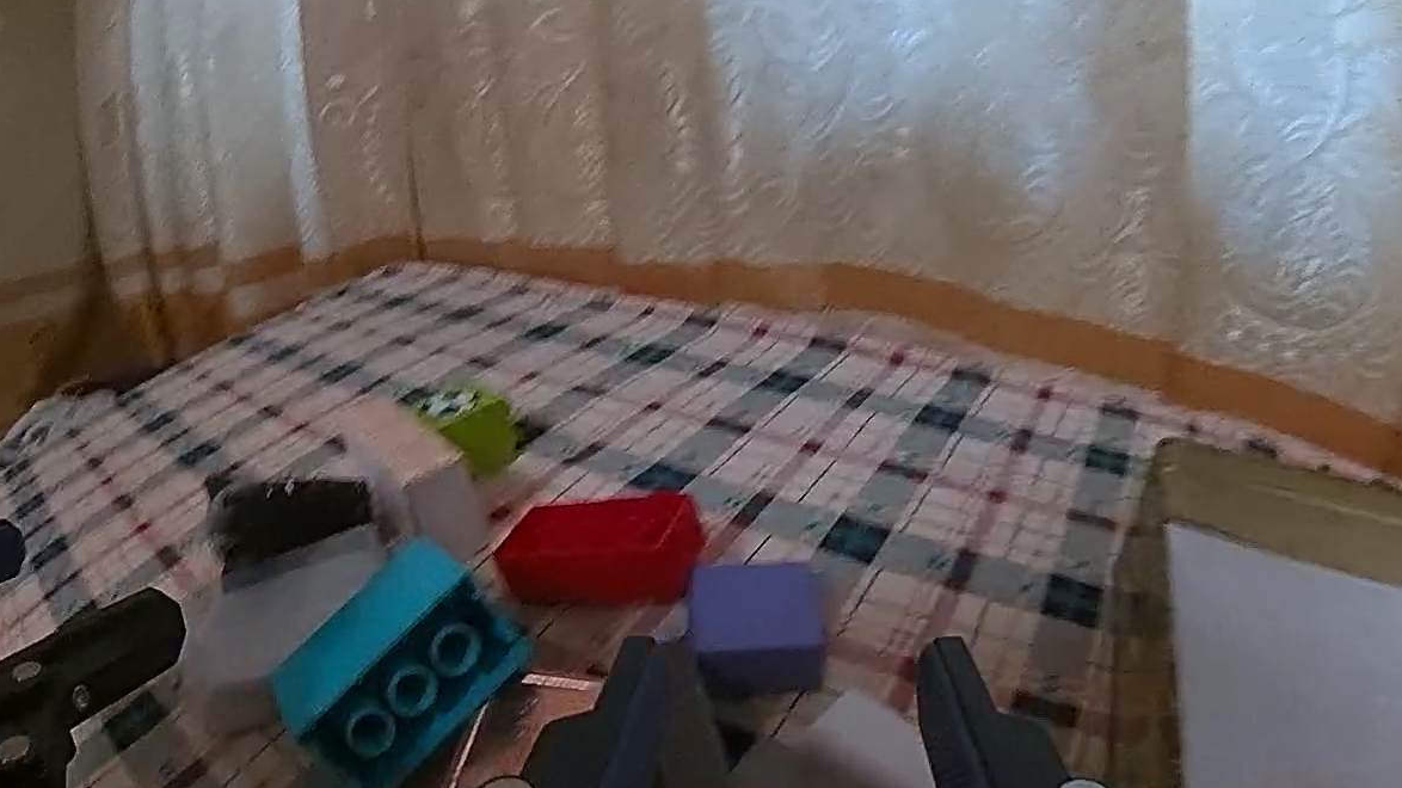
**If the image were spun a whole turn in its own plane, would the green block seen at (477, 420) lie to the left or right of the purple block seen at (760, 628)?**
left

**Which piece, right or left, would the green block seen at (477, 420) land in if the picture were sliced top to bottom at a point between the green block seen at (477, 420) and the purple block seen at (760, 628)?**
left

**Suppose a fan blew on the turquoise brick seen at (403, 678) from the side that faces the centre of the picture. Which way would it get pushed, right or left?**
left

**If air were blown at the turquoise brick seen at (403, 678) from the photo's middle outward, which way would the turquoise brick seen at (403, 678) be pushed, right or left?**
left

